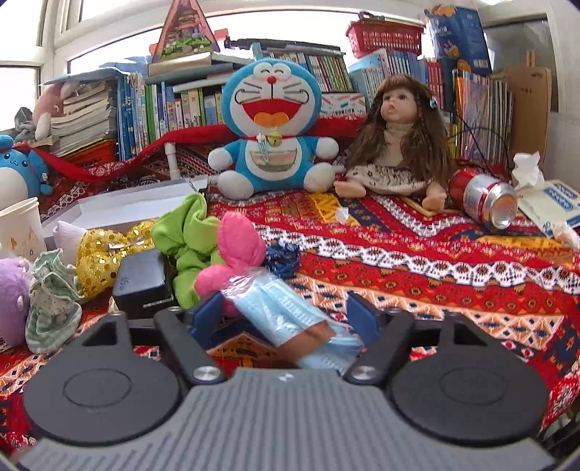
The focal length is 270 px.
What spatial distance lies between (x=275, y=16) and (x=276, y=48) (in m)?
0.220

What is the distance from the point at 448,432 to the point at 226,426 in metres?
0.041

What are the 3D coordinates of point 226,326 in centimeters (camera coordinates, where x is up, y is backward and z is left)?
(-6.5, -17.5, 4.2)

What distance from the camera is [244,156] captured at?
1.443 ft

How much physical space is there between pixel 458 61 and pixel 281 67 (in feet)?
1.778

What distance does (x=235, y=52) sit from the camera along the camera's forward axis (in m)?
0.578

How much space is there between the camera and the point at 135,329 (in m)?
0.079

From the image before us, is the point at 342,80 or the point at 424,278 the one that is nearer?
the point at 424,278

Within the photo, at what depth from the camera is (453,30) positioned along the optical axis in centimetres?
47.6

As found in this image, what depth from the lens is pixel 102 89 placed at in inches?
18.72

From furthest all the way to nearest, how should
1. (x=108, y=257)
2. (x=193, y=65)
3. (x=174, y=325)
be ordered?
1. (x=193, y=65)
2. (x=108, y=257)
3. (x=174, y=325)

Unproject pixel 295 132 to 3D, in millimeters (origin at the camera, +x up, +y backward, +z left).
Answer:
(165, -432, -14)

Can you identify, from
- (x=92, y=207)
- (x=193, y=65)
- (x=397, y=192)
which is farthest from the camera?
(x=193, y=65)

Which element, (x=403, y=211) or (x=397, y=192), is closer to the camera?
(x=403, y=211)

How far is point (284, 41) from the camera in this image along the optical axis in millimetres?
558

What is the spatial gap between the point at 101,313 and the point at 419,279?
0.893 ft

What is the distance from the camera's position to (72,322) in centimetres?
15.9

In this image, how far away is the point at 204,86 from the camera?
543 millimetres

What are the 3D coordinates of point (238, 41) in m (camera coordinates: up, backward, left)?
(0.485, -0.558, 0.124)

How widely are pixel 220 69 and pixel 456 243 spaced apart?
58.1 cm

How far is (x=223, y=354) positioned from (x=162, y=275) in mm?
70

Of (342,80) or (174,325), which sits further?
(342,80)

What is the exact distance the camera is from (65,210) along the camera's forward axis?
389 millimetres
